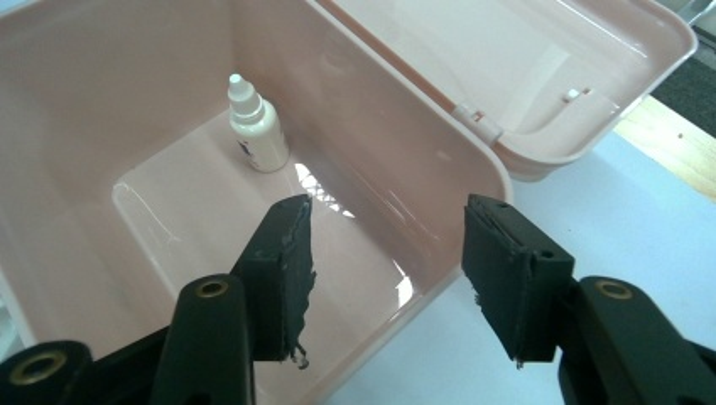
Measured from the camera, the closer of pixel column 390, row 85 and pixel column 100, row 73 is pixel column 390, row 85.
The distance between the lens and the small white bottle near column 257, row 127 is 22.7 centimeters.
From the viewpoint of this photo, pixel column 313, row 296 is 23.8 centimeters away.
